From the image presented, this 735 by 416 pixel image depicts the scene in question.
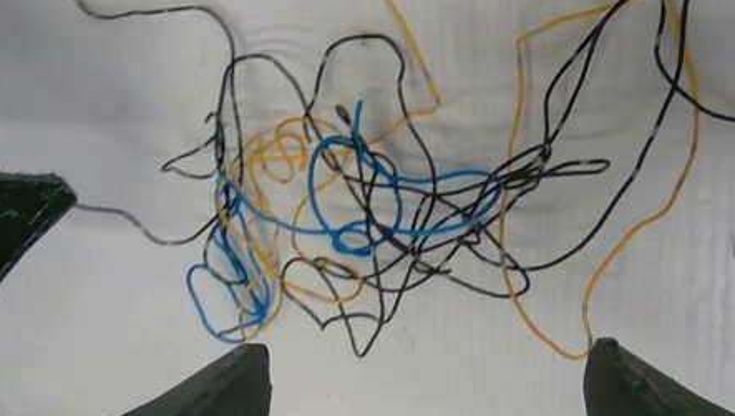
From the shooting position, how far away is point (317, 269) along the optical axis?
300mm

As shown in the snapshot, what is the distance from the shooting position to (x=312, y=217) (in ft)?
0.96

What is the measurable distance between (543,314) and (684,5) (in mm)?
113

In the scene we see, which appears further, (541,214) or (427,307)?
(427,307)

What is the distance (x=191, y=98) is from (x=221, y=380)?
8.26 inches

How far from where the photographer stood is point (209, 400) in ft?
0.35

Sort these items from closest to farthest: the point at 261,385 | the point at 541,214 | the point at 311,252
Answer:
the point at 261,385
the point at 541,214
the point at 311,252

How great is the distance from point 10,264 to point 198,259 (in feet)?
0.29

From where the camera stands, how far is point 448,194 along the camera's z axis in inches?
10.19

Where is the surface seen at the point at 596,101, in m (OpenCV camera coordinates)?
(0.072, -0.034, 0.222)

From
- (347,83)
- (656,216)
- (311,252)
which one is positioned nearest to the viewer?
(656,216)

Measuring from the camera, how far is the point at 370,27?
255 millimetres

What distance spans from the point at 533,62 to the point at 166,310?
223 mm

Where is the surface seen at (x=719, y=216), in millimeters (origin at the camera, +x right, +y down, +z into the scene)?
(109, 2, 213)

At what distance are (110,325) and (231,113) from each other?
156 mm

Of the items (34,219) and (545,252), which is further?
(34,219)

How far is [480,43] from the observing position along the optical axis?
0.24 meters

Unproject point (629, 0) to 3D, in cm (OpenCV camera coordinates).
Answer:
(7.7, -6.1, 20.9)

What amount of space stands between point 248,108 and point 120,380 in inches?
7.58

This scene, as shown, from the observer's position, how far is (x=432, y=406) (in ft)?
0.96

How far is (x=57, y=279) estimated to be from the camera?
0.40 meters

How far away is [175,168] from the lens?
32.3cm

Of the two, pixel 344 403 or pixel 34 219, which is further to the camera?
pixel 344 403
